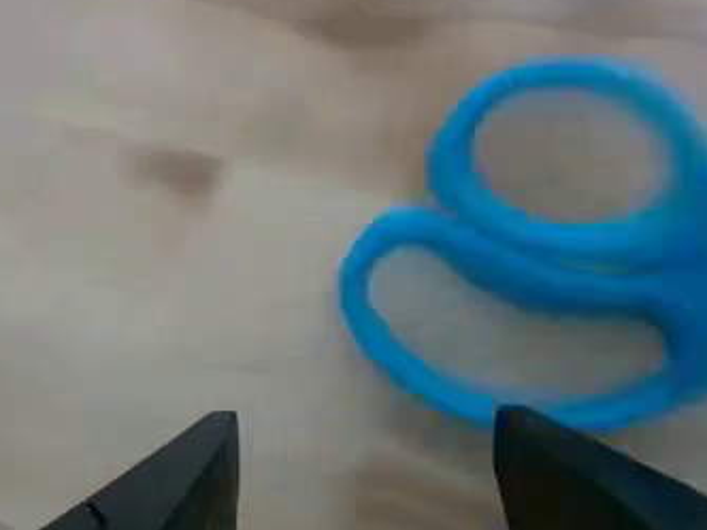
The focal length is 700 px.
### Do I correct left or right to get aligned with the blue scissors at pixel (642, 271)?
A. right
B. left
A

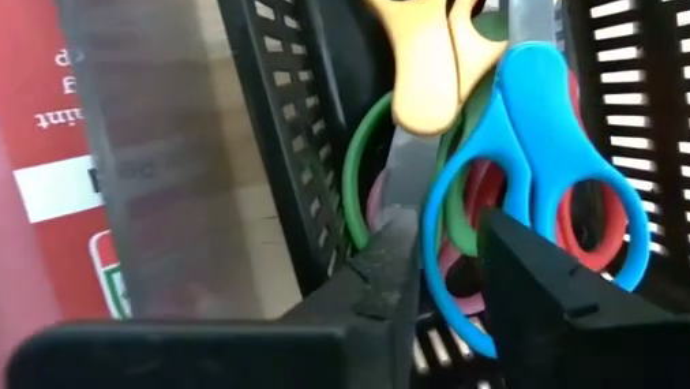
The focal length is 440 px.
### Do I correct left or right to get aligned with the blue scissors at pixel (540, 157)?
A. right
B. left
A

